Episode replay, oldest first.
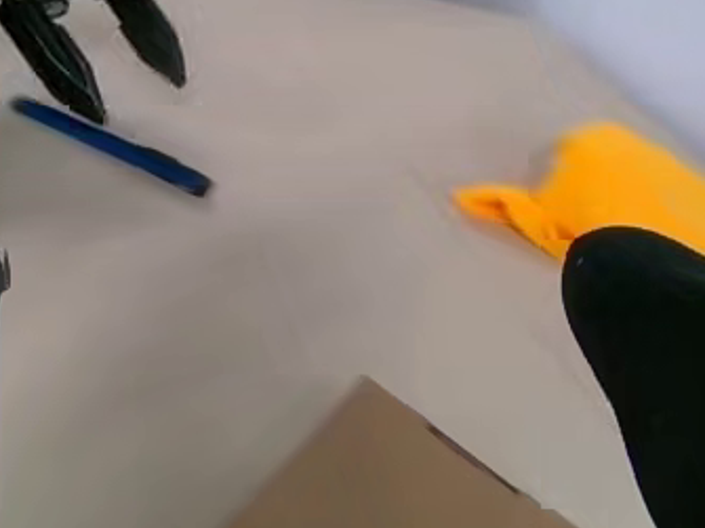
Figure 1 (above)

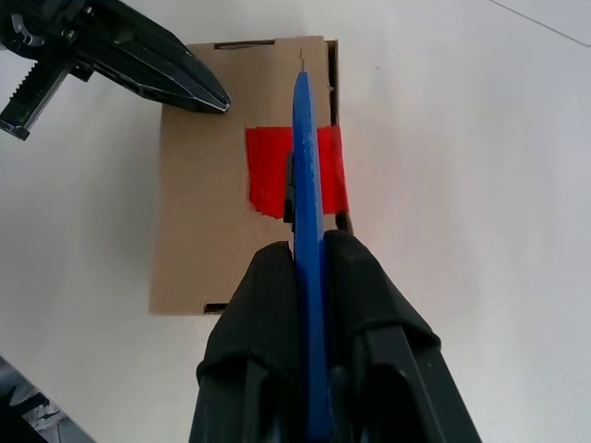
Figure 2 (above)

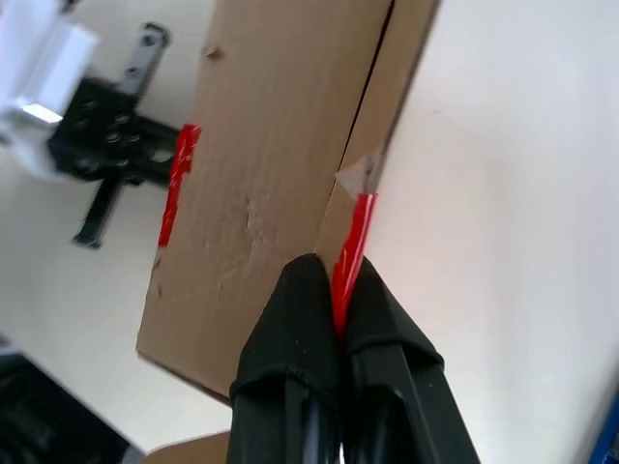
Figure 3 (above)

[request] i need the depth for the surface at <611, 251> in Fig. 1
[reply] 9.8 cm.
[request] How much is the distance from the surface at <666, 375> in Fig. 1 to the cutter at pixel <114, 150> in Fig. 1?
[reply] About 41.4 cm.
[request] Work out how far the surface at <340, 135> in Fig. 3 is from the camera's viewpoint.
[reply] The surface at <340, 135> in Fig. 3 sits about 10.3 cm away.
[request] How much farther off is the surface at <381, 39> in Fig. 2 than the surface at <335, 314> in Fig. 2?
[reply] 21.9 cm farther.
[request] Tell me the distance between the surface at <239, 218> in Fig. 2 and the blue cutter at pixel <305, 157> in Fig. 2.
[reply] It comes to 7.0 cm.
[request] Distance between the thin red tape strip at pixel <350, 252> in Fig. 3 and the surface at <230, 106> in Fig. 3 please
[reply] Just about 6.6 cm.
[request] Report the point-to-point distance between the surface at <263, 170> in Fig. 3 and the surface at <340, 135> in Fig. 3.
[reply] It comes to 2.5 cm.
